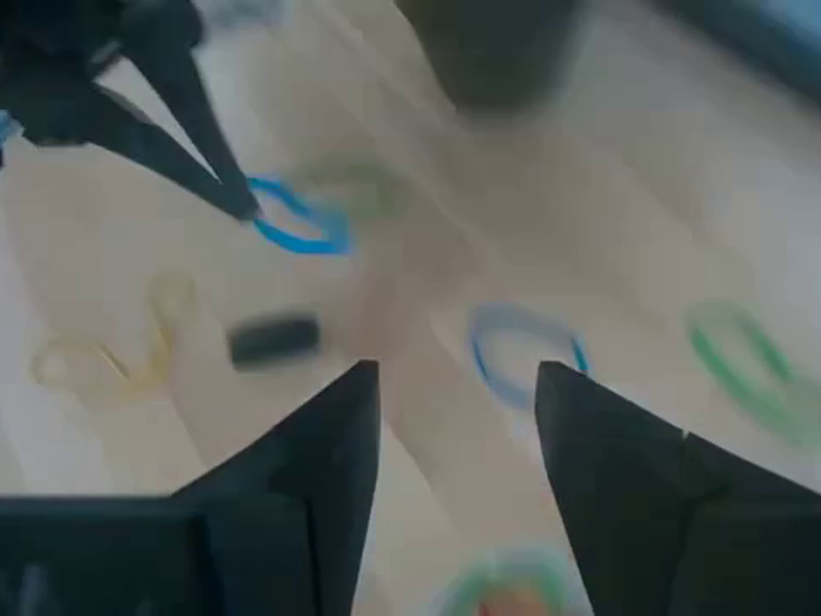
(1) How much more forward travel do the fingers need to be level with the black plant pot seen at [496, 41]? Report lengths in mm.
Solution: 214
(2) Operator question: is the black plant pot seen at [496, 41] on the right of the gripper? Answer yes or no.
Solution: yes
